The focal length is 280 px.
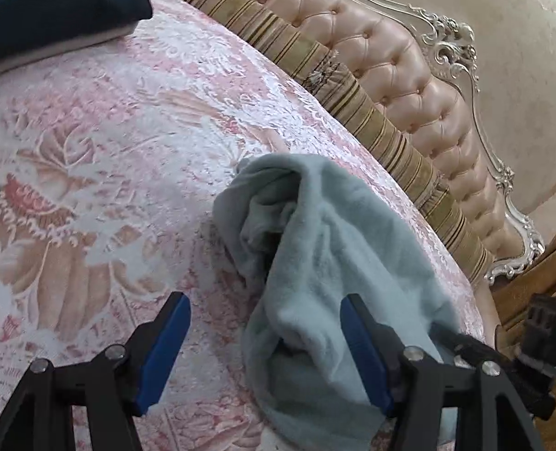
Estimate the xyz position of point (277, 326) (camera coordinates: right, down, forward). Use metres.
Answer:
(0.000, 0.053, 0.142)

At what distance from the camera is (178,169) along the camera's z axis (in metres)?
0.203

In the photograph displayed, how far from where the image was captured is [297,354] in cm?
15.5

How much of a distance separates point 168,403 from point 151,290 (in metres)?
0.064

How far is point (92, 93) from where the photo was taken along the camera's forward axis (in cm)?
17.8

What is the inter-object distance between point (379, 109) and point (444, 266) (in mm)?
568

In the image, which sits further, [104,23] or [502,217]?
[502,217]

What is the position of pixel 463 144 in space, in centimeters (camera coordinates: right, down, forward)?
(74.2, -32.2, 92.0)

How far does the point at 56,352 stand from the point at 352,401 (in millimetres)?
158

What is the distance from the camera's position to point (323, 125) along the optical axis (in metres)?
0.472

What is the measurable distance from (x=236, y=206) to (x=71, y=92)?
6.65 inches

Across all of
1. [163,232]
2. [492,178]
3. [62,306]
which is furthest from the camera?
[492,178]

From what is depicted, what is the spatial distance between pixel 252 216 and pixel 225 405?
0.115 metres

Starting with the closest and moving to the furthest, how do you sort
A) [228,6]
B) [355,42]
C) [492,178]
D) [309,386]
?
[309,386]
[228,6]
[355,42]
[492,178]

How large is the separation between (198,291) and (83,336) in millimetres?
76

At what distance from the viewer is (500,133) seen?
100.7 centimetres

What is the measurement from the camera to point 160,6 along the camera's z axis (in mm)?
349

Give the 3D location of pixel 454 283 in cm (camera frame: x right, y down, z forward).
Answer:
(41.7, 13.5, 56.6)

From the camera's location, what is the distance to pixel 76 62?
0.180 metres

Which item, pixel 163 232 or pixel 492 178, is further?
pixel 492 178

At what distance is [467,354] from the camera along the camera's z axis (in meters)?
0.197

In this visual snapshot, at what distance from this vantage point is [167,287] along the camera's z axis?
5.96 inches

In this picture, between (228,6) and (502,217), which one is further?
(502,217)
